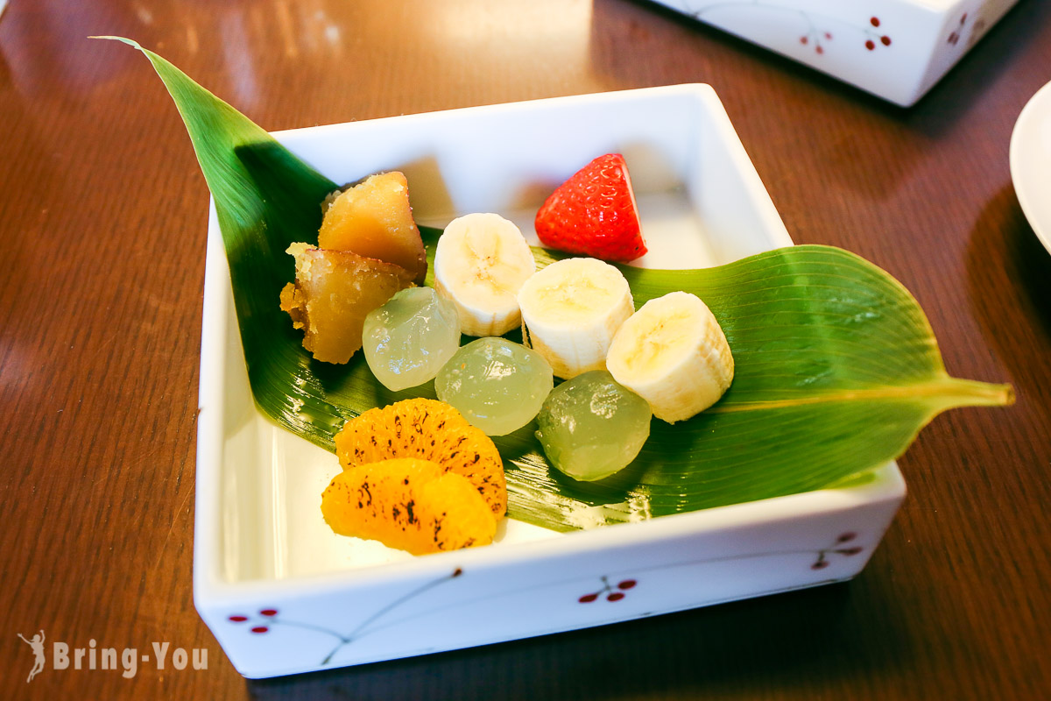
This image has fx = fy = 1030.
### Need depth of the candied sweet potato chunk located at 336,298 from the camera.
27.3 cm.

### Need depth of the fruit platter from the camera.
25.7 cm.

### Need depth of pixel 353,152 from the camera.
30.6 cm.

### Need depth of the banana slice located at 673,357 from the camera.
24.8 cm.

